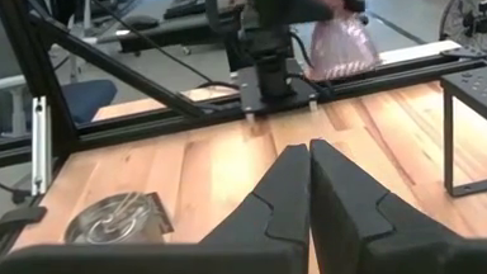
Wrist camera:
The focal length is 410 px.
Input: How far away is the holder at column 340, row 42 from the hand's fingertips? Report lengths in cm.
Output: 26.1
